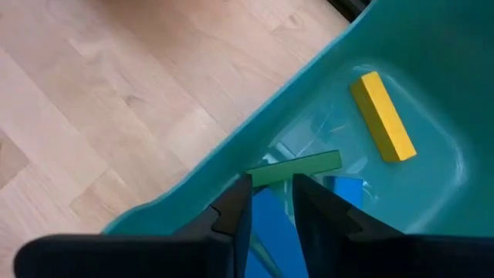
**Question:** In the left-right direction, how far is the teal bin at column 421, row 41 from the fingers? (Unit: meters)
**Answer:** It comes to 0.119 m right.

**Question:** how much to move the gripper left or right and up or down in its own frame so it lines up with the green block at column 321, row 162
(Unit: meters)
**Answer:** Move the gripper 0.047 m right and 0.031 m down.

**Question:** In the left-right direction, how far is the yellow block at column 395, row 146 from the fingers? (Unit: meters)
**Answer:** It comes to 0.107 m right.

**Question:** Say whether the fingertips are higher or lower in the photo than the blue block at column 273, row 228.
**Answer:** The fingertips are higher in the photo.

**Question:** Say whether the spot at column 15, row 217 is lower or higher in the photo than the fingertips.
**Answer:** In the photo, the spot at column 15, row 217 appears lower than the fingertips.

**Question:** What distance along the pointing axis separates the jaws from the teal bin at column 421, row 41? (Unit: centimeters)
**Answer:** About 10.6 cm, forward only.

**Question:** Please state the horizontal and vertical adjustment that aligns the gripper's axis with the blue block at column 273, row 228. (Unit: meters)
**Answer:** The sideways and vertical offset from the gripper's axis to the blue block at column 273, row 228 is 0.009 m right and 0.082 m down.

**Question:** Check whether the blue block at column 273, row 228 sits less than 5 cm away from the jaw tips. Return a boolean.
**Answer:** false

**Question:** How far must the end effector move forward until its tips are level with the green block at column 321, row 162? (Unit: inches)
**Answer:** 3.3 in from the fingertips.

